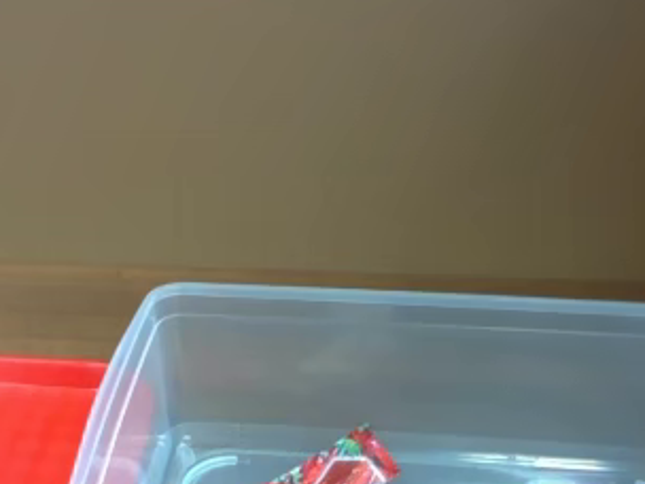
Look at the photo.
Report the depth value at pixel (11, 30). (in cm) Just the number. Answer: 52.8
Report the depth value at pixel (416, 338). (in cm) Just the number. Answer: 36.1
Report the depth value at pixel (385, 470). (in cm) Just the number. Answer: 36.2
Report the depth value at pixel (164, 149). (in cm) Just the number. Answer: 57.6
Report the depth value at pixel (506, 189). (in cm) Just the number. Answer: 61.7
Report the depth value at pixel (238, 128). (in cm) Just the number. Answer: 57.5
